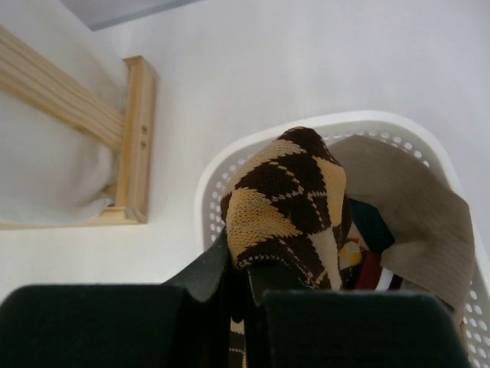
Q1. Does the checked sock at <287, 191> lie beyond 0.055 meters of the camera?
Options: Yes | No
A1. Yes

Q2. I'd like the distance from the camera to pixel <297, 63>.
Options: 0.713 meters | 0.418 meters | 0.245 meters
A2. 0.418 meters

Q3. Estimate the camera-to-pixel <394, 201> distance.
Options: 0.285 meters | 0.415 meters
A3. 0.285 meters

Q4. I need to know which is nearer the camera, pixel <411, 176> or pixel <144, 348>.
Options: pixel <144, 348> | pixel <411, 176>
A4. pixel <144, 348>

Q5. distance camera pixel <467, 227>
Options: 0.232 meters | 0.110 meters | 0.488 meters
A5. 0.232 meters

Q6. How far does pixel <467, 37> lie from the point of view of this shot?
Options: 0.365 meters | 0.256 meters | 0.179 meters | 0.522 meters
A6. 0.365 meters

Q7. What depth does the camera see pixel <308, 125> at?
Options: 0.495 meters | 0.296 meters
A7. 0.296 meters

